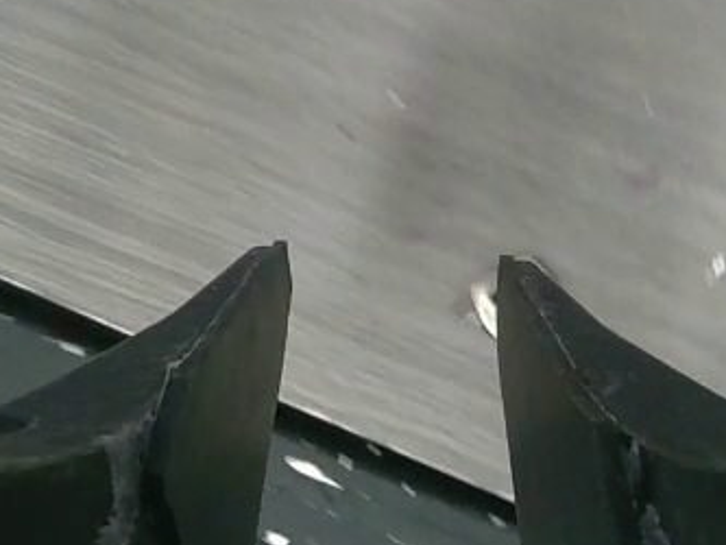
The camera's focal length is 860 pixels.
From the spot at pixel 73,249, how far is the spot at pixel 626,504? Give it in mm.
About 252 mm apart.
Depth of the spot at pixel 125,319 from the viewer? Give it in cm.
I'd say 29.2 cm.
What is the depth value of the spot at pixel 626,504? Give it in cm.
6.8 cm from the camera.
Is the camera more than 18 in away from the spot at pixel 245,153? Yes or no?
No.
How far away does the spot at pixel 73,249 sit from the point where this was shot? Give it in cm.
28.9 cm from the camera.
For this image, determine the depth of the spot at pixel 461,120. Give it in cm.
Its depth is about 25.9 cm.
